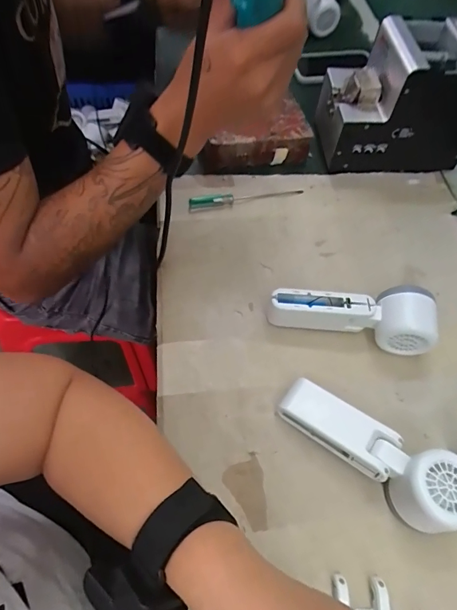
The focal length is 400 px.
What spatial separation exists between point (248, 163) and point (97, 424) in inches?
15.83

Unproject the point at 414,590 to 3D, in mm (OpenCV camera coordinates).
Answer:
(144, 221, 308)

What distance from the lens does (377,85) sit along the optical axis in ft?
1.577

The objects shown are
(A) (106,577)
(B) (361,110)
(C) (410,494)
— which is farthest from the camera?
(B) (361,110)

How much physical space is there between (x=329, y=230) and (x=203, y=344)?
218 mm

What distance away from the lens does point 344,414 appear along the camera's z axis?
13.60 inches

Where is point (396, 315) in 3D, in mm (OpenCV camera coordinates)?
(162, 10, 385)

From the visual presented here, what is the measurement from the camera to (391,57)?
46.5 cm

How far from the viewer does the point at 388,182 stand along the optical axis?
20.85 inches

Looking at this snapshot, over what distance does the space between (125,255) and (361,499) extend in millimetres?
439

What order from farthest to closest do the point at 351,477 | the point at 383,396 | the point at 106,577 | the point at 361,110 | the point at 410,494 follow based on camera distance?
the point at 361,110 > the point at 383,396 > the point at 351,477 > the point at 410,494 > the point at 106,577

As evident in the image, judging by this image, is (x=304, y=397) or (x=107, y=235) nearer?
(x=304, y=397)

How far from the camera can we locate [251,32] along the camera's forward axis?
27.4 cm

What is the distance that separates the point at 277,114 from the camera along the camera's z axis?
1.729 ft

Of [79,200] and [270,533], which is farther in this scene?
[79,200]

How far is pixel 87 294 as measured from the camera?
1.973 feet

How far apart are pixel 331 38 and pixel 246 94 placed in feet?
1.689

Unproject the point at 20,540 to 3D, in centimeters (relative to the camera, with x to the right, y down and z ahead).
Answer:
(-19.1, 21.7, 36.6)

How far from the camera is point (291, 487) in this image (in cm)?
34.6

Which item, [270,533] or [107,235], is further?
[107,235]

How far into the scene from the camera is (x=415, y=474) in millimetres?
313

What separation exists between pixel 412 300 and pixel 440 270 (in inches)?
4.52

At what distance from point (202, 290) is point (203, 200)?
0.408 ft
